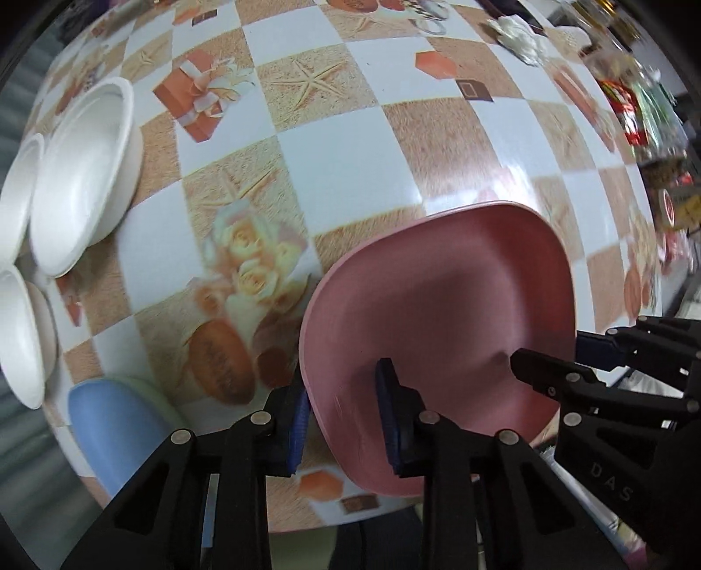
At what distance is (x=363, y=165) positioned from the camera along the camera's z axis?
0.11 m

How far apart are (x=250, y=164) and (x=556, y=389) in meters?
0.17

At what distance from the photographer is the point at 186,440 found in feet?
0.20

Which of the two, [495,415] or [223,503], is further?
[495,415]

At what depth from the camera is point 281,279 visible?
0.379 feet

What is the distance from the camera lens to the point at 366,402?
120 millimetres

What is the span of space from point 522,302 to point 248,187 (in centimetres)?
14.7

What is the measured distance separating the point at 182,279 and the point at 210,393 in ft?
0.19

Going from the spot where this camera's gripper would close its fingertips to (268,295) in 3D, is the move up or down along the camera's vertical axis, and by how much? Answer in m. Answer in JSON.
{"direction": "up", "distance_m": 0.036}

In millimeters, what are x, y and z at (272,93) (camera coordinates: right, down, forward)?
(-38, -107, 108)

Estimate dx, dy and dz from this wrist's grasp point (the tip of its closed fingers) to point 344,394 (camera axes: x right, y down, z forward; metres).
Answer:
(0.000, 0.009, -0.014)

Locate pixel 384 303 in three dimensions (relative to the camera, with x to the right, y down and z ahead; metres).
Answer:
(0.017, 0.002, 0.117)

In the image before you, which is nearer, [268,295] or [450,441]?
[450,441]

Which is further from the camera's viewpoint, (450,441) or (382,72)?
(382,72)

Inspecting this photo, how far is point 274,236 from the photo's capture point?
11.4cm

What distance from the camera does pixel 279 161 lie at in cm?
11.1

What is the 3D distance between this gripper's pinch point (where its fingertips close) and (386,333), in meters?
0.03

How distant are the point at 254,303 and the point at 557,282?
146mm

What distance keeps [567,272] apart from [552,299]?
0.02m

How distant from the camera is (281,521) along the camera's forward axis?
12.4 cm

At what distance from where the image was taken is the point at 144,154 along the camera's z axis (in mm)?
108

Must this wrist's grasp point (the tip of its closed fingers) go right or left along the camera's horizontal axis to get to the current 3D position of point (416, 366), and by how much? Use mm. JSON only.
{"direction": "right", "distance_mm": 34}

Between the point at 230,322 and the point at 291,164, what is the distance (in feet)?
0.26

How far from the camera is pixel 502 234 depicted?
0.357 ft

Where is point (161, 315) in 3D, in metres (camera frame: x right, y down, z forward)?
(-0.093, 0.009, 0.114)
